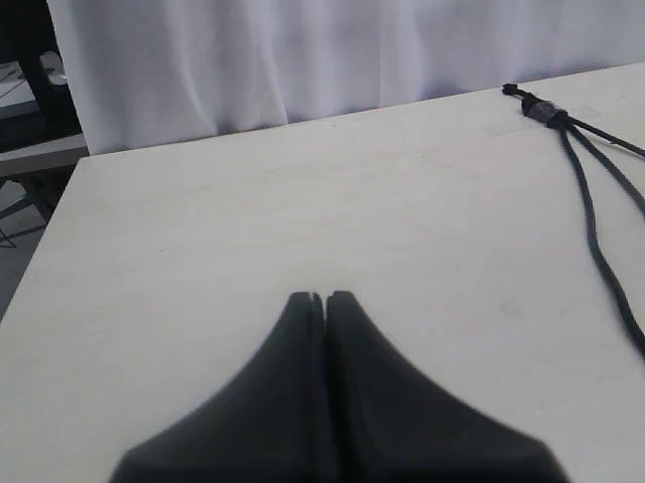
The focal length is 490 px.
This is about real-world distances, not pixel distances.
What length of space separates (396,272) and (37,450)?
280 millimetres

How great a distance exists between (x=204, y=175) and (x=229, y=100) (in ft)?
0.384

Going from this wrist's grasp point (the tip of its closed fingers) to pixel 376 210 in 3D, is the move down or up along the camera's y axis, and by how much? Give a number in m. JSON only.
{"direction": "up", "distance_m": 0.040}

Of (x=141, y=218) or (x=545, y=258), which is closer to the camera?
(x=545, y=258)

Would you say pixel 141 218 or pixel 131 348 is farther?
pixel 141 218

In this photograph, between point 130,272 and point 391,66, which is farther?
point 391,66

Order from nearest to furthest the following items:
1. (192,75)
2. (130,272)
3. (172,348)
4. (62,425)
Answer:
(62,425)
(172,348)
(130,272)
(192,75)

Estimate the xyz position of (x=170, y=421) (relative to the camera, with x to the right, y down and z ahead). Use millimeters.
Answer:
(-97, 130, 323)

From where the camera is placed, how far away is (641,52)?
27.36 inches

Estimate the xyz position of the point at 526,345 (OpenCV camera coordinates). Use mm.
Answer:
(140, 86, 341)

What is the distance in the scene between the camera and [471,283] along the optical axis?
0.394 m

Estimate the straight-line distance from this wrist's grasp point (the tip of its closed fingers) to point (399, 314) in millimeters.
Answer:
265

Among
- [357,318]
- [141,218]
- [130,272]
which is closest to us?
[357,318]

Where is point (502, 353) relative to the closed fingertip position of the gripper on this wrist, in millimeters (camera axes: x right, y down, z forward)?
(121, 59, 218)

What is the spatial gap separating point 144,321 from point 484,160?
378 mm

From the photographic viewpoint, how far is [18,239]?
5.312 feet

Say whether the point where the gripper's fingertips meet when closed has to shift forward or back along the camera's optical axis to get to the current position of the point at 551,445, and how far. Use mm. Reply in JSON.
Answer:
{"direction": "forward", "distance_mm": 164}

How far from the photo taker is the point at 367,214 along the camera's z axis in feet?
1.586

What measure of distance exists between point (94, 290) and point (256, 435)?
42.2cm

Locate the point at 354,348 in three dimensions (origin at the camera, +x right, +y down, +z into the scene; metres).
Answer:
(0.006, 0.023, 0.087)

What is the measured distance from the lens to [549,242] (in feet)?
1.389

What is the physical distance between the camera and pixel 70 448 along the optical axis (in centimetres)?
31.4

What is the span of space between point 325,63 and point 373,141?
4.75 inches

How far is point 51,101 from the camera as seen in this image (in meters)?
0.709

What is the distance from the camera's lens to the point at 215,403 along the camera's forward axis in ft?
0.233

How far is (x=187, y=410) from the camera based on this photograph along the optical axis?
0.328 metres

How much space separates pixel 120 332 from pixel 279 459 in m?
0.376
